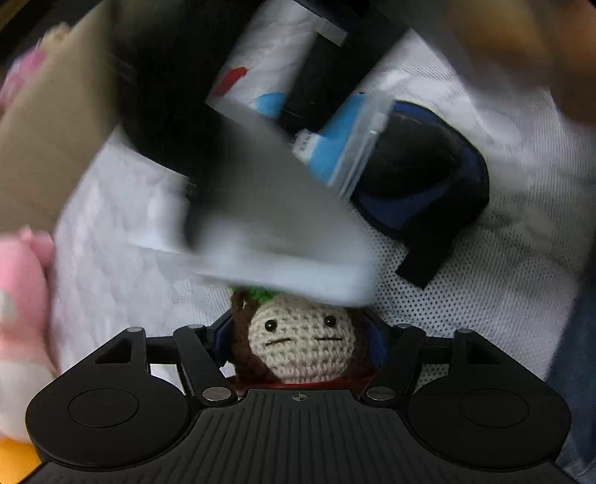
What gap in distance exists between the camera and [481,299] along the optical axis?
0.114 metres

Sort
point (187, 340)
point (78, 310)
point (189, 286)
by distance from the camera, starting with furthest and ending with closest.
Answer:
1. point (78, 310)
2. point (189, 286)
3. point (187, 340)

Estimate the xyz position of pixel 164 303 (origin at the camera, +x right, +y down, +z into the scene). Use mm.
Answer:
(-119, 48, 208)

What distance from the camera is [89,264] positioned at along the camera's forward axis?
30.7 cm

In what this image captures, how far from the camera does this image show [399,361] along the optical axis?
2.91 inches

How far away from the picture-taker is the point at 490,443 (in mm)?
37

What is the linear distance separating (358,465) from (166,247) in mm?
240

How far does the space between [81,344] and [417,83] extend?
44.6cm

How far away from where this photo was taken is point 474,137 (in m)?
0.142

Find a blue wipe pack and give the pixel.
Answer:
[346, 149]

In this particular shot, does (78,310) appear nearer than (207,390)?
No

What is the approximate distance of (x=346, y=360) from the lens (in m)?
0.100

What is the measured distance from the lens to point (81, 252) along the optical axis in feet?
1.112

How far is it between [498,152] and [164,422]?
0.639ft

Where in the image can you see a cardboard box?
(45, 130)

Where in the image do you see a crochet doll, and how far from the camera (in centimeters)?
[298, 354], 9.6 centimeters

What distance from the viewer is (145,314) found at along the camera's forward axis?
214 millimetres

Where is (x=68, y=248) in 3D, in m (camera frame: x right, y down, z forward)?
(-0.446, 0.004, 0.379)

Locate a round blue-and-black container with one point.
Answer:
[421, 179]

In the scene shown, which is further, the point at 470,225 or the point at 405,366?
the point at 470,225
